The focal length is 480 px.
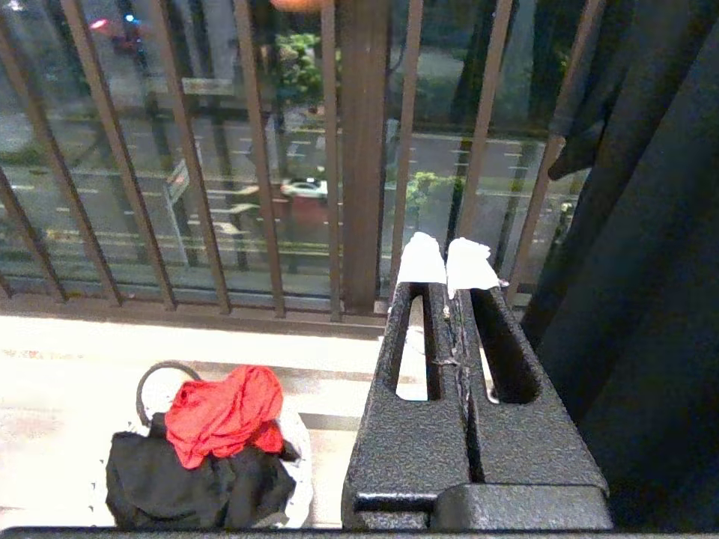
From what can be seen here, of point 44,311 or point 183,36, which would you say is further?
point 44,311

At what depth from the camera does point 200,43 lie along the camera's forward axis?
81.0 cm

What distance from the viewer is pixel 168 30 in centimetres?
79.8

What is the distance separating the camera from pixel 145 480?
0.861m

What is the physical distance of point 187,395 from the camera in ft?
3.112

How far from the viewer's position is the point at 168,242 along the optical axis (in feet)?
3.667

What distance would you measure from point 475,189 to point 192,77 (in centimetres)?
53.9

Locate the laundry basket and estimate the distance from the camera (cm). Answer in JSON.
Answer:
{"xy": [299, 479], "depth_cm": 88.4}

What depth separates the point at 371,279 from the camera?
3.597ft

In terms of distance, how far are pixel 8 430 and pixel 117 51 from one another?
3.414ft

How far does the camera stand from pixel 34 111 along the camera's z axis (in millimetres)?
923

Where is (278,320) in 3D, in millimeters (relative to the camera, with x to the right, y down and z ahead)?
(-190, 119, 1165)

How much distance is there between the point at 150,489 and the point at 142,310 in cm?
48.8

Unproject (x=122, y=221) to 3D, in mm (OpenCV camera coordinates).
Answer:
(-515, -104, 1095)

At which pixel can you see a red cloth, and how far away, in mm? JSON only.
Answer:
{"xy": [225, 409], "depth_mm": 900}

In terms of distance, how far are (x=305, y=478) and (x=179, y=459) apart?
0.226 meters

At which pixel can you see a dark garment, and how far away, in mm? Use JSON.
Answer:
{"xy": [197, 479], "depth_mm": 852}

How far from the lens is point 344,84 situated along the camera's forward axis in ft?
2.646

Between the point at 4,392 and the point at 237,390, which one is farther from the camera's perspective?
the point at 4,392

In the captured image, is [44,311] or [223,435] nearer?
[223,435]
